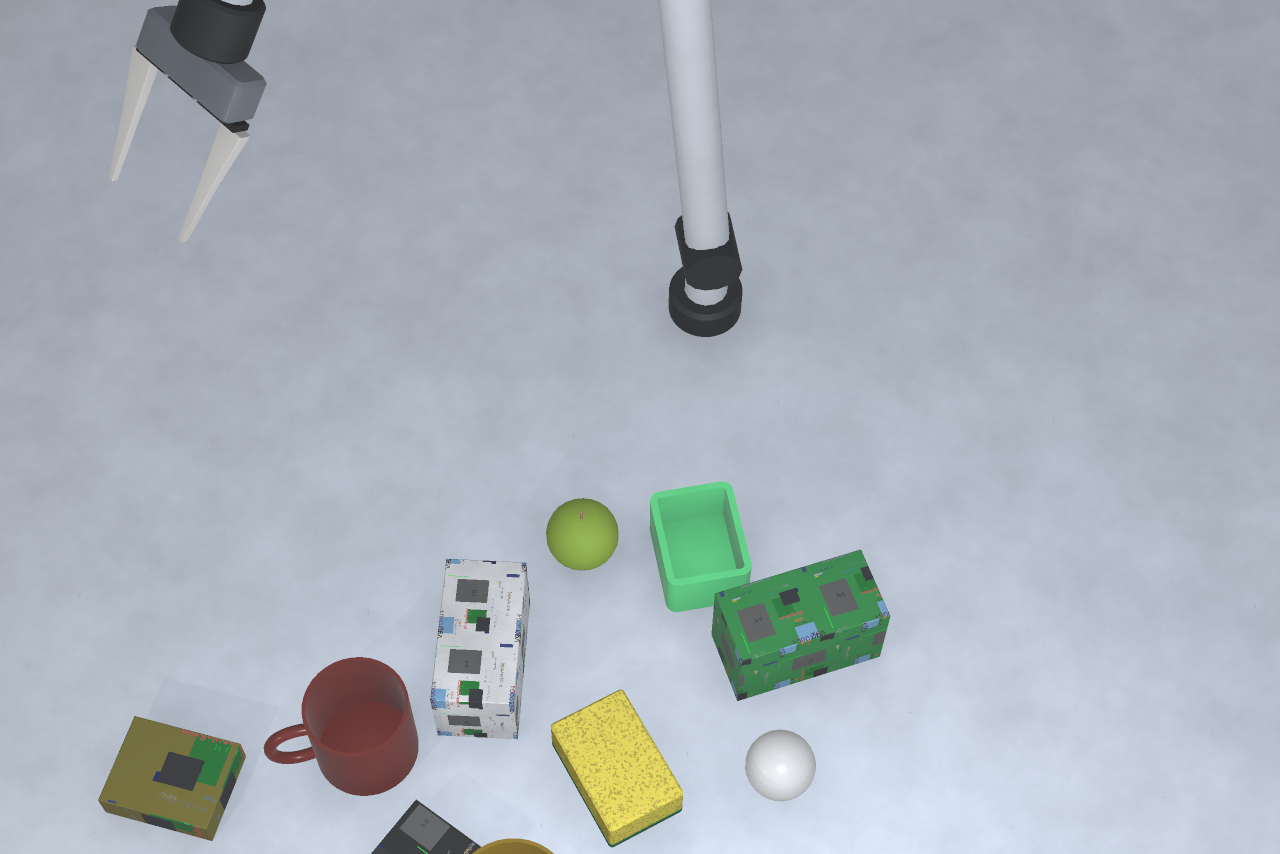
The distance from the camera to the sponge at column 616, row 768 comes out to 5.1ft.
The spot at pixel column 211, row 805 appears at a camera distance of 5.1ft.
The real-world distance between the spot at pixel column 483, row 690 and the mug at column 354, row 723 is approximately 0.4ft.
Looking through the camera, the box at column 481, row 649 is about 5.2ft away.
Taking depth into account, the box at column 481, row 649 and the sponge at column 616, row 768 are 0.5ft apart.
